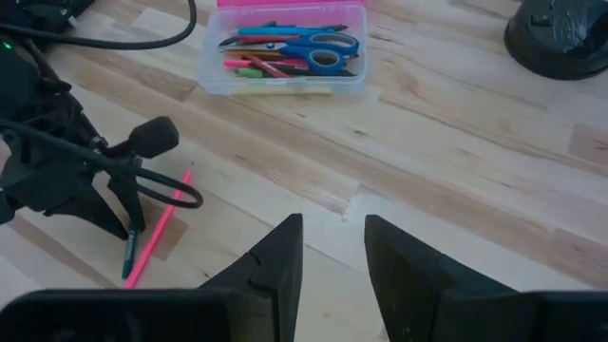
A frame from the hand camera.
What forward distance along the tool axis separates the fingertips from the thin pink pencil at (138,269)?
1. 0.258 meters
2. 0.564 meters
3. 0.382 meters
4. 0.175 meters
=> 4
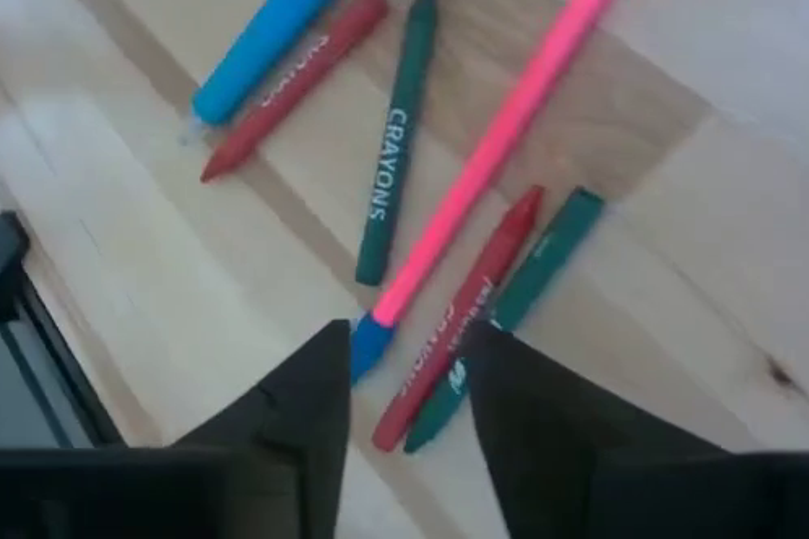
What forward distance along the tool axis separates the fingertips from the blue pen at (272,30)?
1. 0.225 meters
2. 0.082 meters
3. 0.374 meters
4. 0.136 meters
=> 2
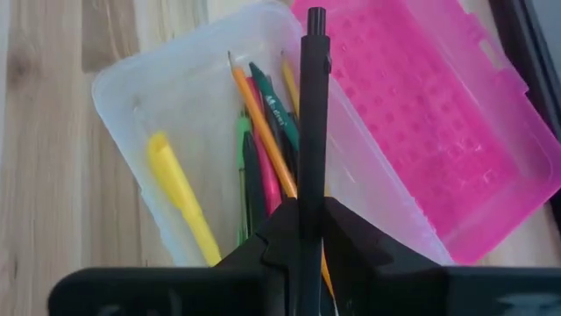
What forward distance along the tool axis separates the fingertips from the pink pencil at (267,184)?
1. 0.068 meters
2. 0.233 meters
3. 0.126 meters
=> 1
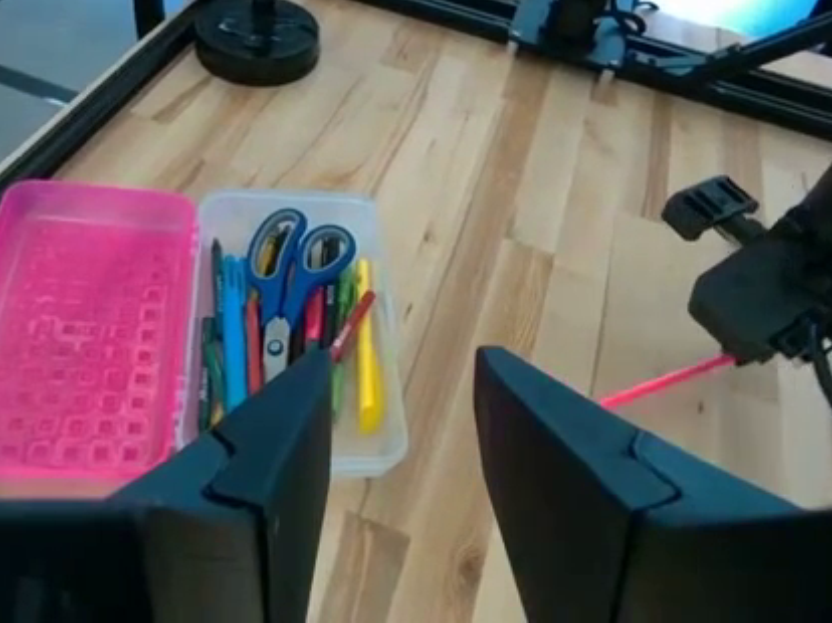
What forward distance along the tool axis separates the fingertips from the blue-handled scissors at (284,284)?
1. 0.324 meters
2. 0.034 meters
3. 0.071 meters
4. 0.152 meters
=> 1
